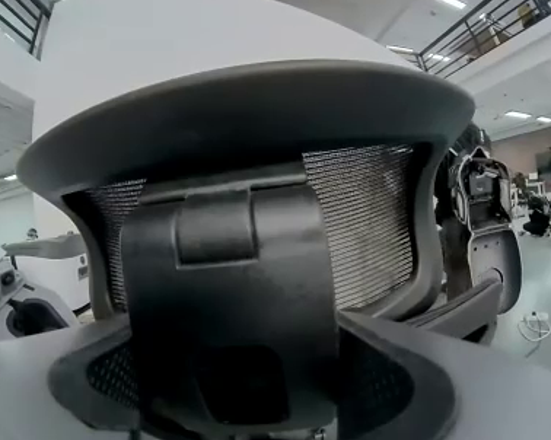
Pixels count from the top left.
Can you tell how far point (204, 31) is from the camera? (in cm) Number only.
134.7
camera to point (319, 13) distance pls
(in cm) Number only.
389.5
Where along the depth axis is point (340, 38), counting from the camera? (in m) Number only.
1.575
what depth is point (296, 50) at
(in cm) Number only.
149.4
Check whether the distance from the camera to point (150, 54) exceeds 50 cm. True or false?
true
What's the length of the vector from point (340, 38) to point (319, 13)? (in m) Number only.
3.940
